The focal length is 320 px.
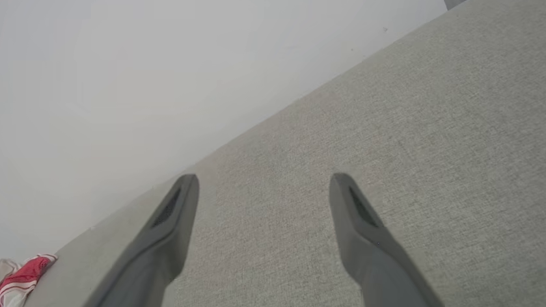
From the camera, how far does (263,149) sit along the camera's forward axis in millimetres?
406

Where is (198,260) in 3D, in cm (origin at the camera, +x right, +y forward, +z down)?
(-7.4, 32.7, 10.5)

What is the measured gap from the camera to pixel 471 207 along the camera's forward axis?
21.5 centimetres

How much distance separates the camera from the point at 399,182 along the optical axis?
256 millimetres

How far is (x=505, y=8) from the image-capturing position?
341 mm

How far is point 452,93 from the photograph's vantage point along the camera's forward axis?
28.8cm

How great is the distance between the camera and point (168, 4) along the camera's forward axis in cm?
52.6

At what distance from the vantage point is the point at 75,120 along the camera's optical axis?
642 mm

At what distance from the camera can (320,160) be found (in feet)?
1.061

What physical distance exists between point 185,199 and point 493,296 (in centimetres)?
17.5

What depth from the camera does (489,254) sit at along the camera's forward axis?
0.193m

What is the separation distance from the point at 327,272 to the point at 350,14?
46.4 centimetres

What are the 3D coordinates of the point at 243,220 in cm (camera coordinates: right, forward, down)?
(-3.0, 32.9, 6.6)

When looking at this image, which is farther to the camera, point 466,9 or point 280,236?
point 466,9

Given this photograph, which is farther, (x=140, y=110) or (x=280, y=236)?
(x=140, y=110)

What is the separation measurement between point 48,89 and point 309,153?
55.5 centimetres

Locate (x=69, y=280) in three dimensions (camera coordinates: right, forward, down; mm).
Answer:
(-310, 493, 194)

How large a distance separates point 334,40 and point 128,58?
1.244 feet

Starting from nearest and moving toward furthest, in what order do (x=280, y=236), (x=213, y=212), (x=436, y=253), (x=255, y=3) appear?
(x=436, y=253) < (x=280, y=236) < (x=213, y=212) < (x=255, y=3)

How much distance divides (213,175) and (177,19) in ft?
0.975

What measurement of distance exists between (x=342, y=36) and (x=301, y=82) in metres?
0.112

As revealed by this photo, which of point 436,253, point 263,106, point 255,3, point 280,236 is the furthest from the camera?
point 263,106

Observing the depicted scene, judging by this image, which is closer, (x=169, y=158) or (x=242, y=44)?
(x=242, y=44)
